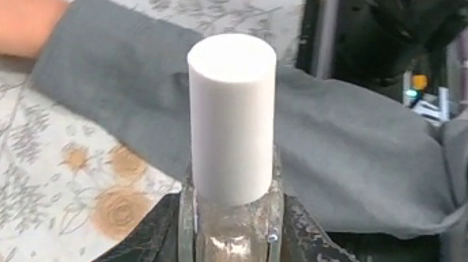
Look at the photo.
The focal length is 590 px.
Sweeping your gaze up the frame from its lower edge, which would you notice first, the white cap at (x=230, y=57) or the small polish bottle at (x=230, y=193)?
=> the small polish bottle
If the frame stays fixed, which way must the picture move to put the grey cloth at (x=395, y=177) in the centre, right or left?
=> left
If a horizontal line sweeps down the photo from its top edge, which would it touch first, the small polish bottle at (x=230, y=193) or the white cap at (x=230, y=57)?
=> the white cap
